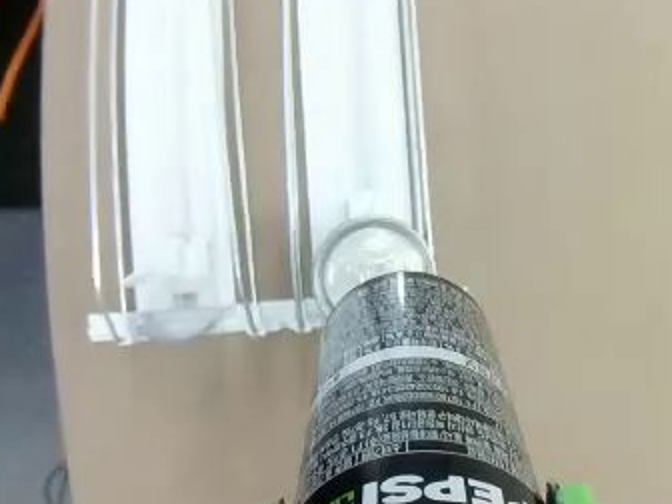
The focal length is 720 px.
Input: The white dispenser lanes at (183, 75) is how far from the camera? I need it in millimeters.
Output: 464 mm
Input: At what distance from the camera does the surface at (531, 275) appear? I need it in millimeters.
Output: 466 mm
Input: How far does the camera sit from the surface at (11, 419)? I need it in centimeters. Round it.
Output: 138 cm
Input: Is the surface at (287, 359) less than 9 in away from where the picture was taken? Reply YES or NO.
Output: NO
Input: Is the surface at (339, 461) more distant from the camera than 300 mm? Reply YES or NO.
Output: NO
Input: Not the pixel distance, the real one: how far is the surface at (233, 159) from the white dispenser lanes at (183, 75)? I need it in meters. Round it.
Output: 0.07 m
